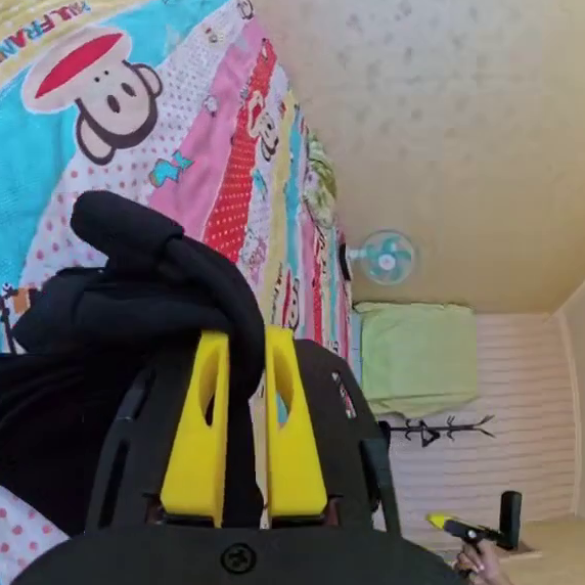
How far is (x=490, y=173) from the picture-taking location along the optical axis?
144.7 centimetres

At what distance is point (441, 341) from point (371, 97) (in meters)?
2.059

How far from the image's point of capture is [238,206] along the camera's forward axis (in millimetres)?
605

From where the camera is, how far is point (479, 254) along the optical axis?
200.5 centimetres

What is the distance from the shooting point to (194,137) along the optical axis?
18.33 inches

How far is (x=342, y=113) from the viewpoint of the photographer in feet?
4.331

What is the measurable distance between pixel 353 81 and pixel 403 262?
1070mm

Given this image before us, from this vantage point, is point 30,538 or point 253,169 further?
point 253,169

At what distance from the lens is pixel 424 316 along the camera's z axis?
253.7cm

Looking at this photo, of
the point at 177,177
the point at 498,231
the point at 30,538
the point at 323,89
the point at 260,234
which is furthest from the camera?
the point at 498,231

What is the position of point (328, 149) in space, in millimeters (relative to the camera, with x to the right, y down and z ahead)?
(213, -785, 1505)

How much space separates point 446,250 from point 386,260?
2.058 feet

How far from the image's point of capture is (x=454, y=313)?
2.527 m

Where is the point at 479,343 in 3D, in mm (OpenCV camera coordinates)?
(1915, 449, 2602)

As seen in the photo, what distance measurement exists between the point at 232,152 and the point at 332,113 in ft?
3.256

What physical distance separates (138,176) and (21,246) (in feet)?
0.634

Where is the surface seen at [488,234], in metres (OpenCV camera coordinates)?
(1.416, -0.450, 1.838)

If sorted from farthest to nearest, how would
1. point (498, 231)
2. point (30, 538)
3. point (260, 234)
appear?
point (498, 231) > point (260, 234) > point (30, 538)

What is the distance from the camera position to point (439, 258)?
2123 millimetres

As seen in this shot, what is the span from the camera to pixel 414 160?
150.0 cm

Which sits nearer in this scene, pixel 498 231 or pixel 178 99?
pixel 178 99

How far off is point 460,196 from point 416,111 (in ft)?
2.099
